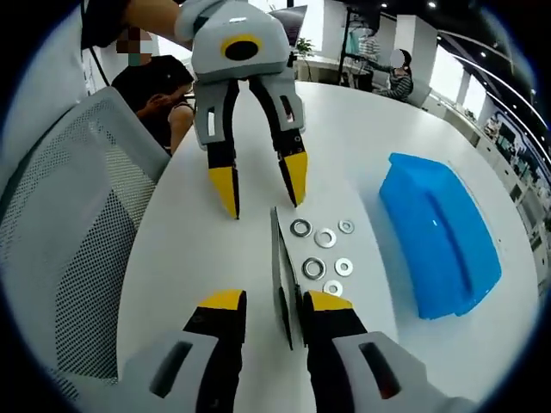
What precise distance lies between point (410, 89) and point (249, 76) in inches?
82.64

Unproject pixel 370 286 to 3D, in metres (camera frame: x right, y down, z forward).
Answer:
(0.077, 0.063, 0.126)

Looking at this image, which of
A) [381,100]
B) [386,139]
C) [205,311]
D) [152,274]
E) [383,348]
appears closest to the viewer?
[383,348]

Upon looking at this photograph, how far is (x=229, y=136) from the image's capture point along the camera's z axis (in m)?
0.144

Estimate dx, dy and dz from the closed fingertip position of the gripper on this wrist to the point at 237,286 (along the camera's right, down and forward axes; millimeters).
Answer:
(-34, -4, 1)

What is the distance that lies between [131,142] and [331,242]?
27.0 centimetres

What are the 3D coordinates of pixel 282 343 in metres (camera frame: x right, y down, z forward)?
(0.004, 0.092, 0.101)

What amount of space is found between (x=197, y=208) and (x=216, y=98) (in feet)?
0.352

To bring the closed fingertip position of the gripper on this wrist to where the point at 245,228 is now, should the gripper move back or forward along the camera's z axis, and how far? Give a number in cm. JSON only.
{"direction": "forward", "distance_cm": 3.4}

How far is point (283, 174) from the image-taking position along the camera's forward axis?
0.159 m

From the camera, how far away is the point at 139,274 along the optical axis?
124 mm

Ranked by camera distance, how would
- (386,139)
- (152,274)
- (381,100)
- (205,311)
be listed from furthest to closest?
(381,100)
(386,139)
(152,274)
(205,311)

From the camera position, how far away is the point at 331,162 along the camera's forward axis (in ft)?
0.733

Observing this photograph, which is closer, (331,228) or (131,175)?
(331,228)

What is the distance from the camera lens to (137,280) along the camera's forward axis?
0.391 ft

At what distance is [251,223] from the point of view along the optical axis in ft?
0.536

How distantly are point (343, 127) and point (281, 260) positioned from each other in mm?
274

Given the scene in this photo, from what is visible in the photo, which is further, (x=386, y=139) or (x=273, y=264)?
(x=386, y=139)

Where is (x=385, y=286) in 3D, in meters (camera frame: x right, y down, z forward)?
(0.092, 0.065, 0.125)

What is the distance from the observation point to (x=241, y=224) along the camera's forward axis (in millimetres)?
162

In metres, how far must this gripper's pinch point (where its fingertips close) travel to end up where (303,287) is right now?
0.017

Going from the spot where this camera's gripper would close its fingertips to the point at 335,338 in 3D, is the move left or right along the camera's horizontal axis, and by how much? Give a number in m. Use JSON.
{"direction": "right", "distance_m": 0.019}

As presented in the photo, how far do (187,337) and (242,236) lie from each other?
0.342 feet

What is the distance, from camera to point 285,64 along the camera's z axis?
0.113 m

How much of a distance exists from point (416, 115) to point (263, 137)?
2.067 ft

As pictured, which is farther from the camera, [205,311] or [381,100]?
[381,100]

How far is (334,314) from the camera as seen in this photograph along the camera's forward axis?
0.249ft
